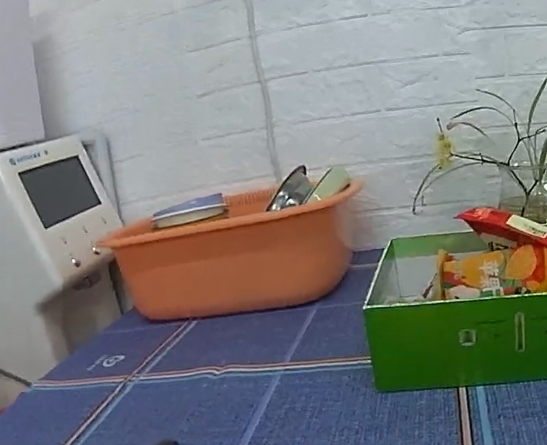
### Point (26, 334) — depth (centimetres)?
The camera is 74.8 centimetres from point (26, 334).

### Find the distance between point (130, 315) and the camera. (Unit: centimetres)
Estimated at 73.9 centimetres.

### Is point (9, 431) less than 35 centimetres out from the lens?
Nope.

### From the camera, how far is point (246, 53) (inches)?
I'd estimate 32.2 inches.

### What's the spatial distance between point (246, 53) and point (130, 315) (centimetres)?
42.6 centimetres or so.

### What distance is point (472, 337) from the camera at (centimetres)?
That's 35.1 centimetres.

